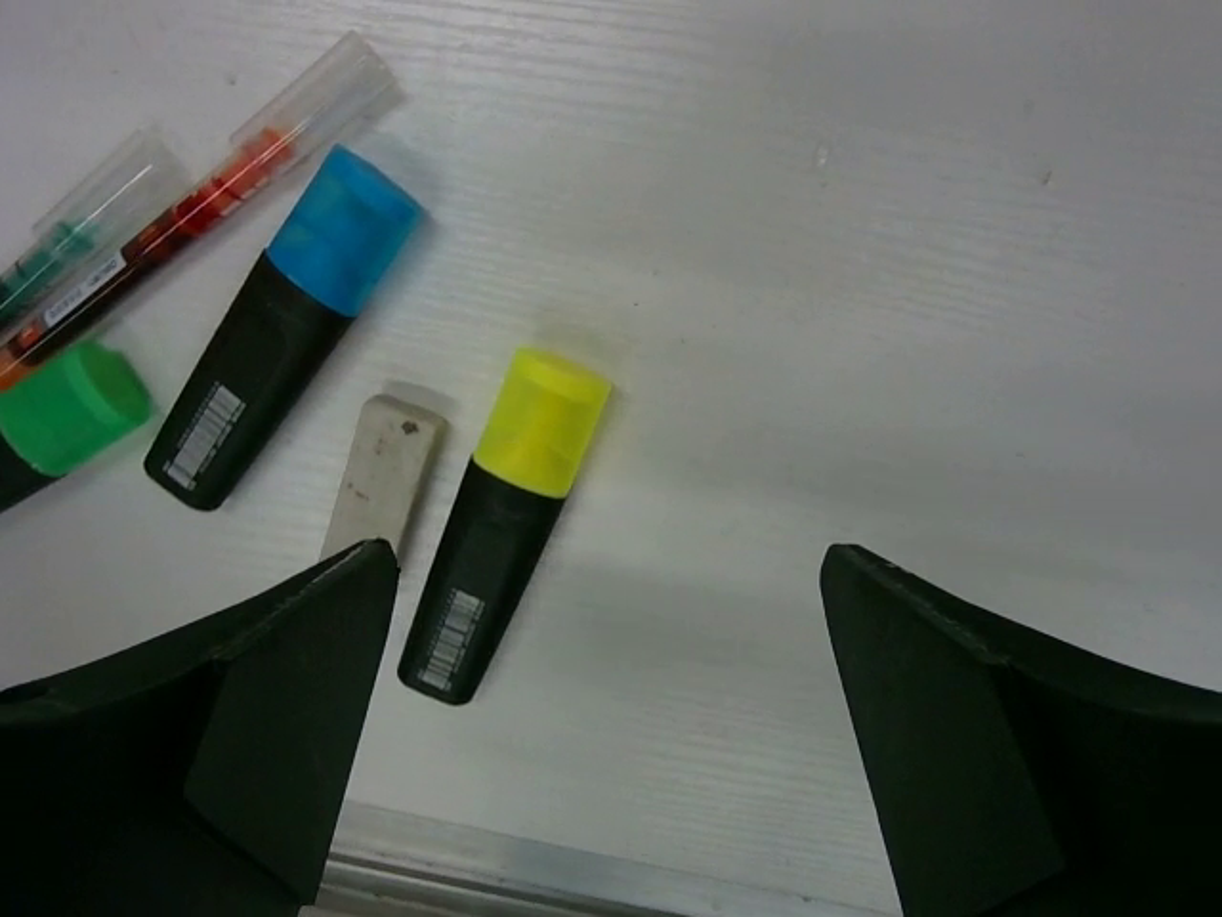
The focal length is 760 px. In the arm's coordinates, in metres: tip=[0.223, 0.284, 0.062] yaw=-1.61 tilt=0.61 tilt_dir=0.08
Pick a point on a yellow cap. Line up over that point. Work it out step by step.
Yellow cap: at (548, 402)
Where the gripper would land: (625, 478)
Offset right in the image ≈ -0.018 m
Offset up in the image ≈ 0.023 m
Image right, in the arm's axes = (cos(yaw), sin(yaw)) = (cos(-1.61), sin(-1.61)) = (-0.039, -0.999)
Image up, in the arm's axes = (-sin(yaw), cos(yaw)) = (0.999, -0.039)
Move = offset right × image right + offset up × image up = -0.018 × (-0.039, -0.999) + 0.023 × (0.999, -0.039) = (0.024, 0.017) m
Goal = tip + move = (0.223, 0.284) + (0.024, 0.017) = (0.247, 0.301) m
Length of the move = √(0.024² + 0.017²) = 0.029 m
Lined up already (within 0.02 m)? 0.029 ≥ 0.02, so no
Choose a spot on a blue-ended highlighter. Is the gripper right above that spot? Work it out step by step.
Blue-ended highlighter: at (354, 218)
Where the gripper would land: (625, 478)
Offset right in the image ≈ -0.064 m
Offset up in the image ≈ 0.069 m
Image right, in the arm's axes = (cos(yaw), sin(yaw)) = (cos(-1.61), sin(-1.61)) = (-0.039, -0.999)
Image up, in the arm's axes = (-sin(yaw), cos(yaw)) = (0.999, -0.039)
Move = offset right × image right + offset up × image up = -0.064 × (-0.039, -0.999) + 0.069 × (0.999, -0.039) = (0.071, 0.061) m
Goal = tip + move = (0.223, 0.284) + (0.071, 0.061) = (0.294, 0.345) m
Length of the move = √(0.071² + 0.061²) = 0.094 m
Lined up (within 0.02 m)? 0.094 ≥ 0.02, so no
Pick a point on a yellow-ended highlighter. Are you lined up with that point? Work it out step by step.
Yellow-ended highlighter: at (527, 457)
Where the gripper would land: (625, 478)
Offset right in the image ≈ -0.023 m
Offset up in the image ≈ 0.010 m
Image right, in the arm's axes = (cos(yaw), sin(yaw)) = (cos(-1.61), sin(-1.61)) = (-0.039, -0.999)
Image up, in the arm's axes = (-sin(yaw), cos(yaw)) = (0.999, -0.039)
Move = offset right × image right + offset up × image up = -0.023 × (-0.039, -0.999) + 0.010 × (0.999, -0.039) = (0.011, 0.023) m
Goal = tip + move = (0.223, 0.284) + (0.011, 0.023) = (0.234, 0.307) m
Length of the move = √(0.011² + 0.023²) = 0.025 m
Lined up (within 0.02 m)? 0.025 ≥ 0.02, so no
